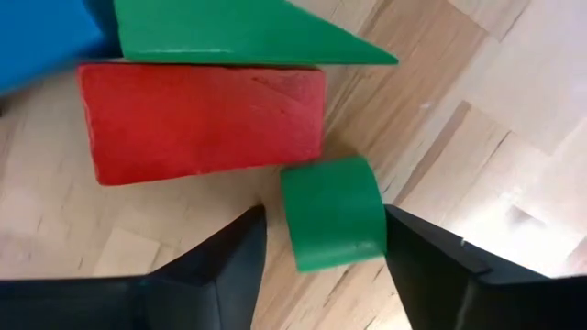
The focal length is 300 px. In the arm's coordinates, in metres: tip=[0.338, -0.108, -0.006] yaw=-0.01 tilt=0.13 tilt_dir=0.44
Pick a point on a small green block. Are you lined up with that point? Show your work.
Small green block: pixel (332, 213)
Spot straight below the gripper: (327, 216)
Error right in the image ≈ -0.002 m
Error up in the image ≈ 0.010 m
Image right, in the arm's axes = (cos(yaw), sin(yaw)) = (cos(-0.01), sin(-0.01)) = (1.000, -0.010)
Image up, in the arm's axes = (-sin(yaw), cos(yaw)) = (0.010, 1.000)
Move = error right × image right + error up × image up = -0.002 × (1.000, -0.010) + 0.010 × (0.010, 1.000) = (-0.002, 0.010) m
New position = tip + move = (0.338, -0.108) + (-0.002, 0.010) = (0.336, -0.098) m
Length of the move = √((-0.002)² + 0.010²) = 0.010 m
Lined up (within 0.02 m)? 0.010 < 0.02, so yes
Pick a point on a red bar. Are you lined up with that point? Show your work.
Red bar: pixel (198, 119)
Spot straight below the gripper: (327, 216)
Error right in the image ≈ -0.038 m
Error up in the image ≈ 0.039 m
Image right, in the arm's axes = (cos(yaw), sin(yaw)) = (cos(-0.01), sin(-0.01)) = (1.000, -0.010)
Image up, in the arm's axes = (-sin(yaw), cos(yaw)) = (0.010, 1.000)
Move = error right × image right + error up × image up = -0.038 × (1.000, -0.010) + 0.039 × (0.010, 1.000) = (-0.038, 0.039) m
New position = tip + move = (0.338, -0.108) + (-0.038, 0.039) = (0.300, -0.069) m
Length of the move = √((-0.038)² + 0.039²) = 0.054 m
Lined up (within 0.02 m)? 0.054 ≥ 0.02, so no
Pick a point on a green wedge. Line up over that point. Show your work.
Green wedge: pixel (238, 33)
Spot straight below the gripper: (327, 216)
Error right in the image ≈ -0.027 m
Error up in the image ≈ 0.058 m
Image right, in the arm's axes = (cos(yaw), sin(yaw)) = (cos(-0.01), sin(-0.01)) = (1.000, -0.010)
Image up, in the arm's axes = (-sin(yaw), cos(yaw)) = (0.010, 1.000)
Move = error right × image right + error up × image up = -0.027 × (1.000, -0.010) + 0.058 × (0.010, 1.000) = (-0.026, 0.058) m
New position = tip + move = (0.338, -0.108) + (-0.026, 0.058) = (0.312, -0.050) m
Length of the move = √((-0.026)² + 0.058²) = 0.064 m
Already lined up (within 0.02 m)? 0.064 ≥ 0.02, so no
